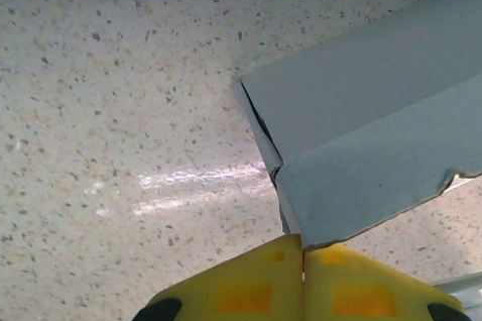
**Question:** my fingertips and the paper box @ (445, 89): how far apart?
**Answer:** That's about 0.056 m.

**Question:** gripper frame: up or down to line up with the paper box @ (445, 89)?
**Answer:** It's up.

